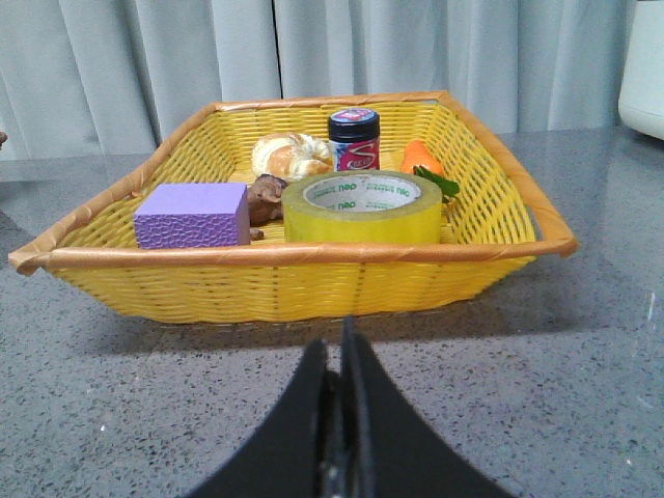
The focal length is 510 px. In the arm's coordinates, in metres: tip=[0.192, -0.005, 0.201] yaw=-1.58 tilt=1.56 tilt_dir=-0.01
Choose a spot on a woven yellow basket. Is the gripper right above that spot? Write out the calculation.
Woven yellow basket: pixel (312, 281)
Spot straight below the gripper: below the picture
Gap right in the picture ~ -0.018 m
Gap up in the picture ~ 0.151 m
Picture right, in the arm's axes = (cos(yaw), sin(yaw)) = (cos(-1.58), sin(-1.58)) = (-0.009, -1.000)
Picture up, in the arm's axes = (-sin(yaw), cos(yaw)) = (1.000, -0.009)
Move = gap right * picture right + gap up * picture up = -0.018 * (-0.009, -1.000) + 0.151 * (1.000, -0.009) = (0.151, 0.017) m
New position = tip + move = (0.192, -0.005) + (0.151, 0.017) = (0.343, 0.012) m
Length of the move = sqrt(0.151**2 + 0.017**2) = 0.152 m
Lined up (within 0.02 m)? 0.152 >= 0.02, so no
